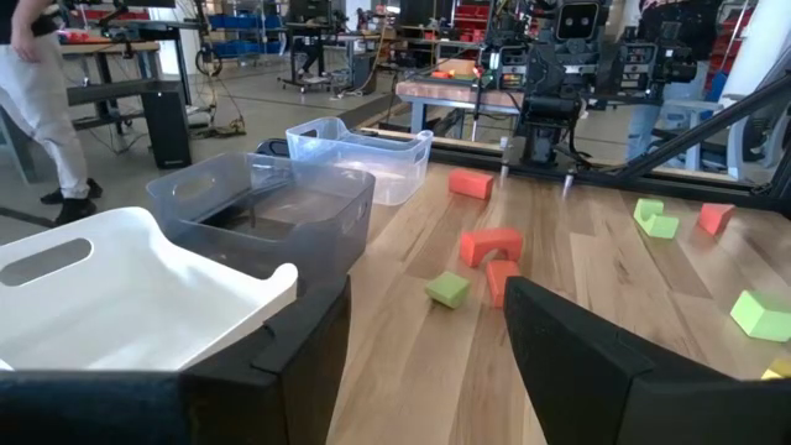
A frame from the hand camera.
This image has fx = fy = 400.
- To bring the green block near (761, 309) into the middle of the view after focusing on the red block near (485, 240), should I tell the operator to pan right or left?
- Right.
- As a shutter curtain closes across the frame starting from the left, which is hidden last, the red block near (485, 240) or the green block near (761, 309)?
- The green block.
